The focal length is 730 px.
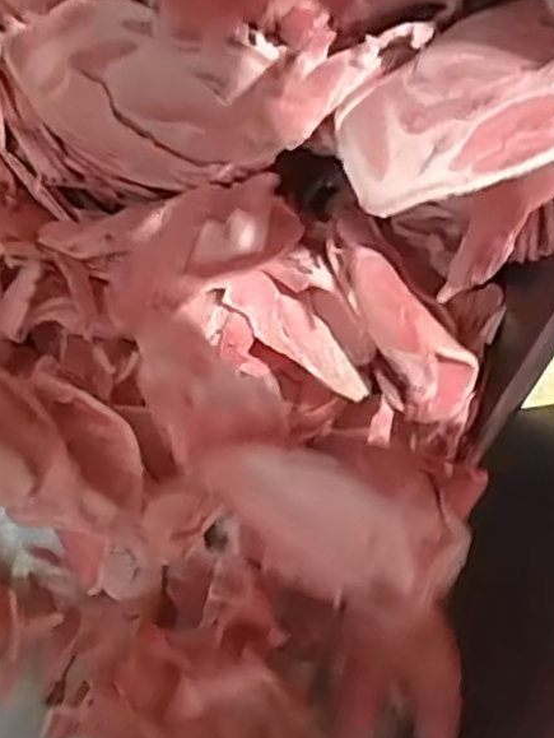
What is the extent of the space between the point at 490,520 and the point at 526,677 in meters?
0.179

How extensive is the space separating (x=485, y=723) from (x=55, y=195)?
28.29 inches

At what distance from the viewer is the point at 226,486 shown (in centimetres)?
60.3

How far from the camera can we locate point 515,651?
2.684 ft

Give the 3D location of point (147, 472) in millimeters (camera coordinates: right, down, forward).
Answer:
(-121, 96, 668)

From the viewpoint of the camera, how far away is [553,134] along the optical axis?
479 mm

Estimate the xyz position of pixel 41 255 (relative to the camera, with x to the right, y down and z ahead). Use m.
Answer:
(-0.230, -0.108, 0.720)

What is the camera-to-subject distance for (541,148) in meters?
0.481

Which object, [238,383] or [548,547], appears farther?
[548,547]

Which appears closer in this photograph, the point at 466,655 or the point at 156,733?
the point at 156,733

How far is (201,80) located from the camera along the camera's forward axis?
21.36 inches

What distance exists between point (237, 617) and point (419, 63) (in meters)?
0.499

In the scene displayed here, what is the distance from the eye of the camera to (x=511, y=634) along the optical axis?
2.703ft

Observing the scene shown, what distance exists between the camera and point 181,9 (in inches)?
19.82

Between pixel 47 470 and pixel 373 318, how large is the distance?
0.300 m

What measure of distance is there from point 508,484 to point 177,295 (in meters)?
0.429

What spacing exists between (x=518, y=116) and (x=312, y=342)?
0.245 metres

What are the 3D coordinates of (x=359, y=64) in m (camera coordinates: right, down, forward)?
(0.049, -0.190, 0.525)

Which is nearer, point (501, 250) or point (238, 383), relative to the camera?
point (501, 250)

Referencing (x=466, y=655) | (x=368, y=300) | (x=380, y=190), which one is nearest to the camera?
(x=380, y=190)

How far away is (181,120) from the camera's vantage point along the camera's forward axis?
0.588 m

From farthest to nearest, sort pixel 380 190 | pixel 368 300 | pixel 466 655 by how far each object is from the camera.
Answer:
pixel 466 655 → pixel 368 300 → pixel 380 190

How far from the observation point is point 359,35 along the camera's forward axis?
57.3cm
